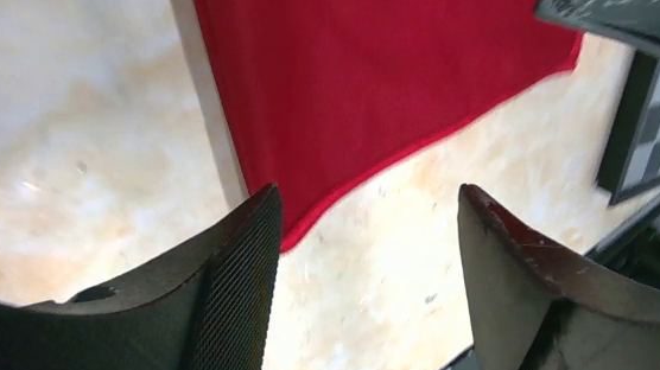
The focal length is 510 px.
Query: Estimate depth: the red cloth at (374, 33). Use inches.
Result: 8.7
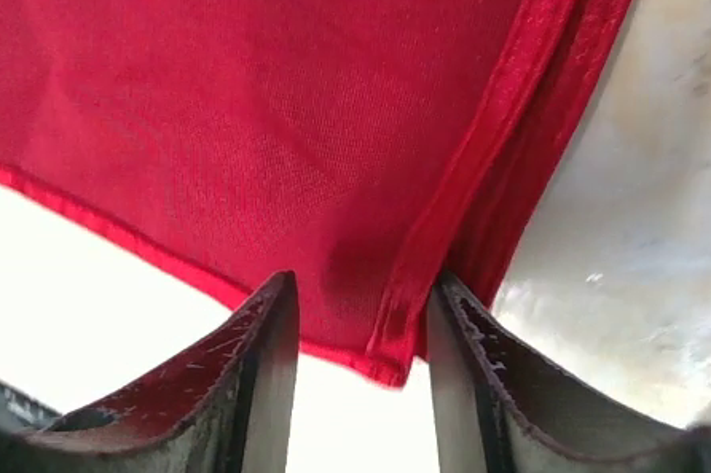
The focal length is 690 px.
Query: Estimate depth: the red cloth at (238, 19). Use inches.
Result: 5.4
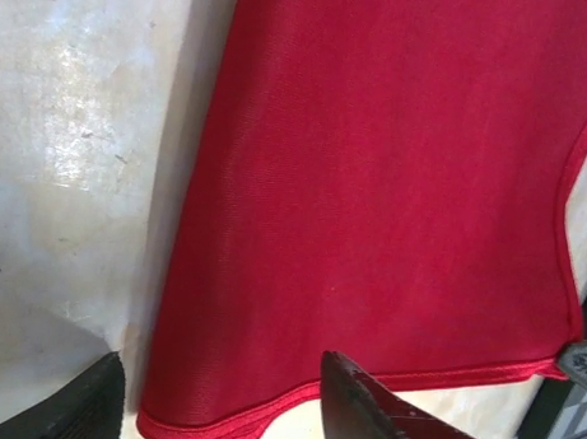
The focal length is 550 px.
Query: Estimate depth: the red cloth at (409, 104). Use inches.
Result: 7.0
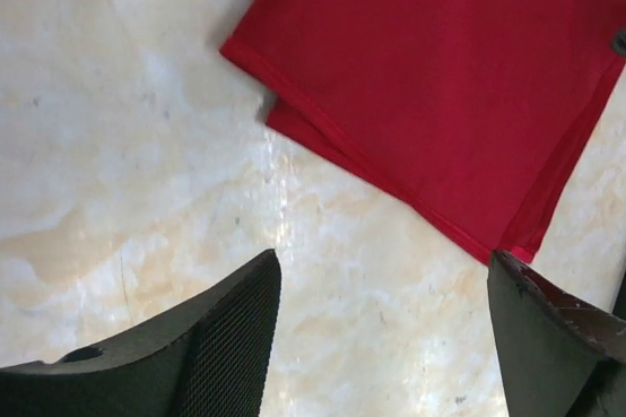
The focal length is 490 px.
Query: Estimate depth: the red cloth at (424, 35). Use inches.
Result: 10.3
